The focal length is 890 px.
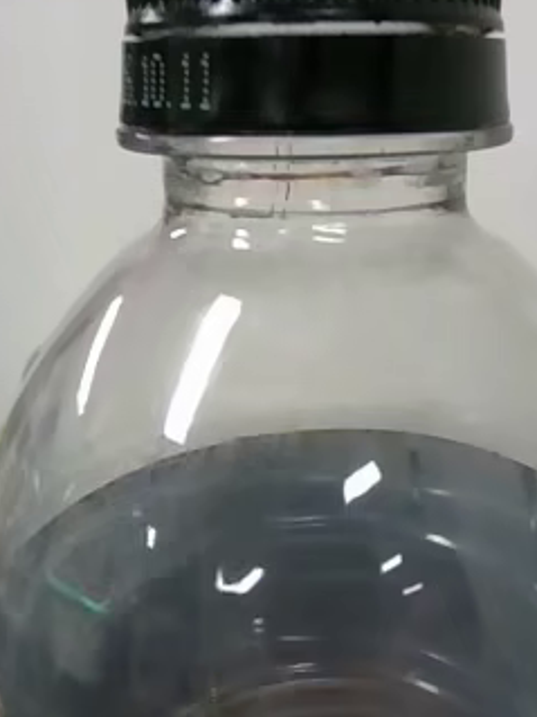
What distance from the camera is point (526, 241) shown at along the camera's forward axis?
17.67 inches

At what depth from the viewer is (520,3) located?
1.401 feet

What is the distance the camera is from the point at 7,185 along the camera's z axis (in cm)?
93.6

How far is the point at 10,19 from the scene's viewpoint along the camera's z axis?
2.778ft

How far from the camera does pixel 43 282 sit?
922 mm

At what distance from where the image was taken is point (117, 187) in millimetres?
763

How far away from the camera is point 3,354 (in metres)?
1.060

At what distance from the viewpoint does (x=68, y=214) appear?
846mm
